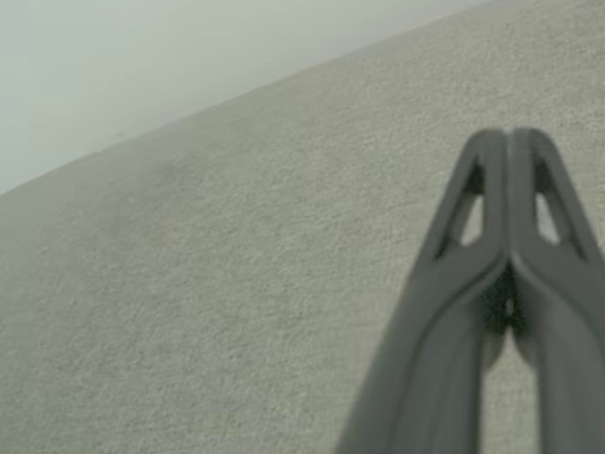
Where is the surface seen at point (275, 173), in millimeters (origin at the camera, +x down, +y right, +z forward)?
(-32, -15, 447)

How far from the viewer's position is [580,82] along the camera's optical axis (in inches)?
13.02

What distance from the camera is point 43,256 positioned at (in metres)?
0.562

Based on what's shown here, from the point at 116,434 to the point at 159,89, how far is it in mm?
555

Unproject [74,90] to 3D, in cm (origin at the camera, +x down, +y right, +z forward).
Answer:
(-15.9, -25.3, 90.2)

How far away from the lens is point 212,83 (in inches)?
32.55

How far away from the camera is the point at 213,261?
416 millimetres

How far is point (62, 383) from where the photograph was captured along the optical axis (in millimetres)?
421

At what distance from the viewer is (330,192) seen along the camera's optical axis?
393 mm

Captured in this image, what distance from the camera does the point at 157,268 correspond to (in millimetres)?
448

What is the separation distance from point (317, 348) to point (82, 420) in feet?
0.431

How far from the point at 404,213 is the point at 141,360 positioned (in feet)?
0.480

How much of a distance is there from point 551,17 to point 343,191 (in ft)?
0.532

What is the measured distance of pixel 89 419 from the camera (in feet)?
1.267

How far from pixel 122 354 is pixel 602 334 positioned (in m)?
0.362

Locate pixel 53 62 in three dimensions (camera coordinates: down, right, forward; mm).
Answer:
(-185, -269, 878)

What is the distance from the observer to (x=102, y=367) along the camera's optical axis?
1.345 feet
